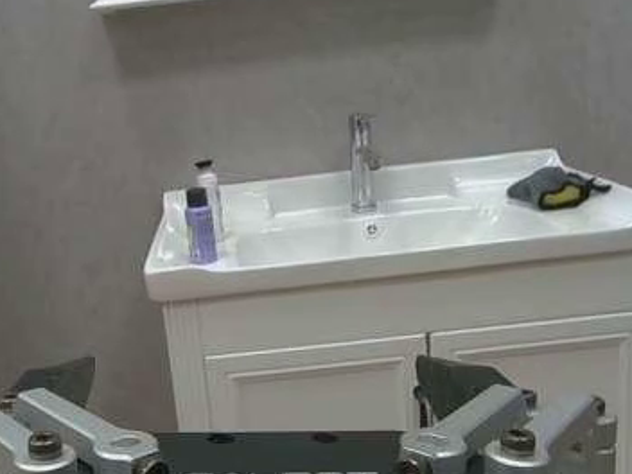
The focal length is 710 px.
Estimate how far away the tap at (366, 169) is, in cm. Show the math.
True size ≈ 18.8 cm
Opposite edges: (366, 115), (366, 212)
Size in the image = 212 − 115 = 97 px
Distance = focal length × true size / size in the image = 710 × 18.8 / 97 = 137.6 cm
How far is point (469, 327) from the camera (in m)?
1.027
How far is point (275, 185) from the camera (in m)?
1.425
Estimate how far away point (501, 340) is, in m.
1.032
